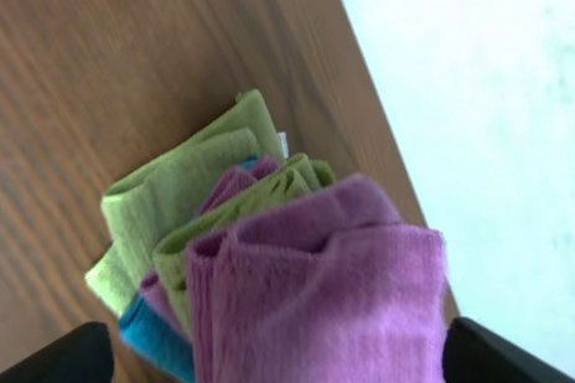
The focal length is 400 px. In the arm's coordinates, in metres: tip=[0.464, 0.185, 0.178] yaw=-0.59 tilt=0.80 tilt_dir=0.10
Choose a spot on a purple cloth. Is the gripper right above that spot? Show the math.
Purple cloth: at (238, 177)
Spot straight below the gripper: (77, 256)
Gap right in the picture ≈ 0.067 m
Gap up in the picture ≈ 0.047 m
Picture right, in the arm's axes = (cos(yaw), sin(yaw)) = (cos(-0.59), sin(-0.59)) = (0.831, -0.556)
Picture up, in the arm's axes = (-sin(yaw), cos(yaw)) = (0.556, 0.831)
Move = gap right × picture right + gap up × picture up = 0.067 × (0.831, -0.556) + 0.047 × (0.556, 0.831) = (0.082, 0.002) m
Target = tip + move = (0.464, 0.185) + (0.082, 0.002) = (0.546, 0.187) m
Length of the move = √(0.082² + 0.002²) = 0.082 m
Lined up (within 0.02 m)? 0.082 ≥ 0.02, so no
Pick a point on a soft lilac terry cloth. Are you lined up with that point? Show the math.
Soft lilac terry cloth: at (315, 280)
Spot straight below the gripper: (77, 256)
Gap right in the picture ≈ 0.058 m
Gap up in the picture ≈ 0.002 m
Picture right, in the arm's axes = (cos(yaw), sin(yaw)) = (cos(-0.59), sin(-0.59)) = (0.831, -0.556)
Picture up, in the arm's axes = (-sin(yaw), cos(yaw)) = (0.556, 0.831)
Move = gap right × picture right + gap up × picture up = 0.058 × (0.831, -0.556) + 0.002 × (0.556, 0.831) = (0.049, -0.031) m
Target = tip + move = (0.464, 0.185) + (0.049, -0.031) = (0.513, 0.154) m
Length of the move = √(0.049² + (-0.031)²) = 0.058 m
Lined up (within 0.02 m)? 0.058 ≥ 0.02, so no
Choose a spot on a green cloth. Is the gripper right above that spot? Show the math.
Green cloth: at (153, 200)
Spot straight below the gripper: (77, 256)
Gap right in the picture ≈ 0.033 m
Gap up in the picture ≈ 0.034 m
Picture right, in the arm's axes = (cos(yaw), sin(yaw)) = (cos(-0.59), sin(-0.59)) = (0.831, -0.556)
Picture up, in the arm's axes = (-sin(yaw), cos(yaw)) = (0.556, 0.831)
Move = gap right × picture right + gap up × picture up = 0.033 × (0.831, -0.556) + 0.034 × (0.556, 0.831) = (0.046, 0.010) m
Target = tip + move = (0.464, 0.185) + (0.046, 0.010) = (0.510, 0.195) m
Length of the move = √(0.046² + 0.010²) = 0.047 m
Lined up (within 0.02 m)? 0.047 ≥ 0.02, so no
